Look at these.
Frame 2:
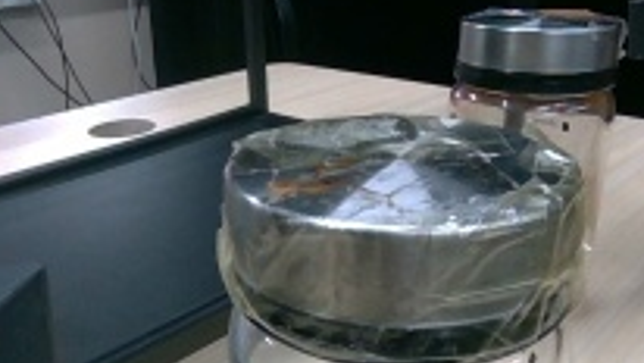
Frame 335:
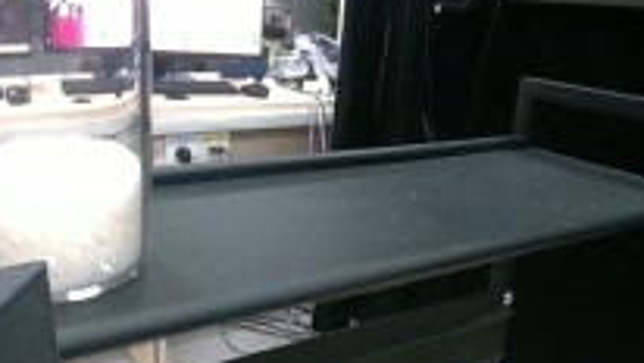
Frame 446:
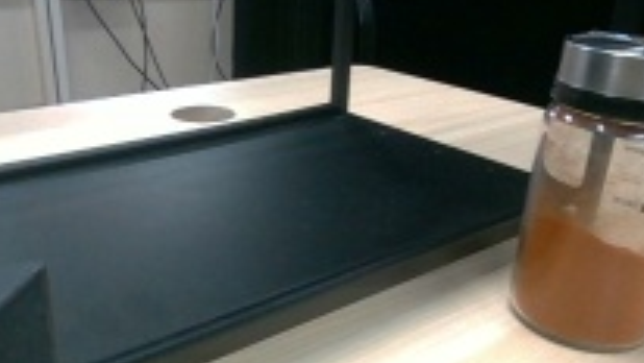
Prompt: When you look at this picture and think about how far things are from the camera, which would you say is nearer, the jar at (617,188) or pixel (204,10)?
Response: It looks like the jar at (617,188) is nearer.

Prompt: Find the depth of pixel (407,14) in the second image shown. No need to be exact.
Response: Roughly 1372 millimetres from the viewpoint.

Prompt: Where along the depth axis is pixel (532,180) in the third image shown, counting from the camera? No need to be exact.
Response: The camera is 255 millimetres from pixel (532,180) in the third image shown.

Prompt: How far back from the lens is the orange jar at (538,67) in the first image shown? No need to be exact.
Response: It's roughly 221 millimetres from the lens.

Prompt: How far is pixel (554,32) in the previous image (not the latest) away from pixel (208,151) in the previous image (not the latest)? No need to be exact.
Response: Looks like 853 millimetres.

